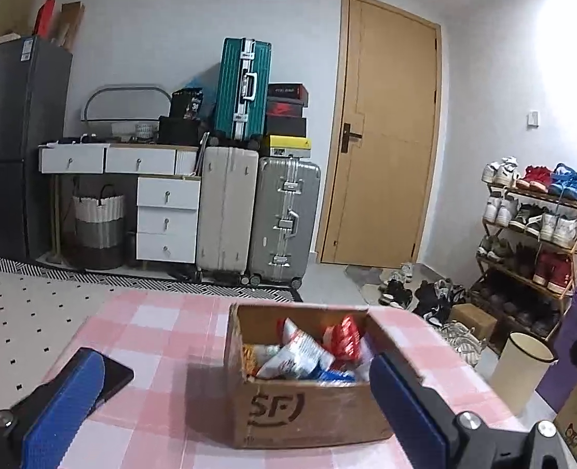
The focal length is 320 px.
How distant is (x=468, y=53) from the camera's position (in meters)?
1.983

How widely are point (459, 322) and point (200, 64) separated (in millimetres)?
2204

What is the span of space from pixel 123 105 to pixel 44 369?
1.731 metres

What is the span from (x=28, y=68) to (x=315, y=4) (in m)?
1.997

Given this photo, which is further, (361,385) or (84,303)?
(84,303)

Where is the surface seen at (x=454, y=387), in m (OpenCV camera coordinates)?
(0.291, 0.245, 0.442)

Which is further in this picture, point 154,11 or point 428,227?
point 428,227

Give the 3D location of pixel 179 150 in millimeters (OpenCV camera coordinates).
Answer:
(-573, -463, 1608)

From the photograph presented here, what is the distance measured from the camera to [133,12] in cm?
167.6

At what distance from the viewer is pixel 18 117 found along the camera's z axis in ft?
4.154

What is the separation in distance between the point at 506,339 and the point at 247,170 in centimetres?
168.4

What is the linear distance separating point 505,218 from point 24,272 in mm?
2719

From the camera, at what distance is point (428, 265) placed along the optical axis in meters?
2.532

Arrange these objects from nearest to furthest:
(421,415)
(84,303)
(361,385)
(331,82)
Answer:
(421,415) → (361,385) → (84,303) → (331,82)

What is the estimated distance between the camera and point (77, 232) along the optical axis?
158.3cm

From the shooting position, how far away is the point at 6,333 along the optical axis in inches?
34.02

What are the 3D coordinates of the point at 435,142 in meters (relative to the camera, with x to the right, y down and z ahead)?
(1.243, -0.773, 2.399)

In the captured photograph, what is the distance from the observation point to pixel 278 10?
1912mm

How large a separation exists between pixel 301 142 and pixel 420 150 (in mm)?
1163

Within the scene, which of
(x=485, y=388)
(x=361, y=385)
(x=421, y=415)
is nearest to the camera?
(x=421, y=415)

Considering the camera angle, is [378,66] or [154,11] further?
[378,66]

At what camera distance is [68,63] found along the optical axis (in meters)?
1.609

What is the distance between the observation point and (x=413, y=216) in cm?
253.0
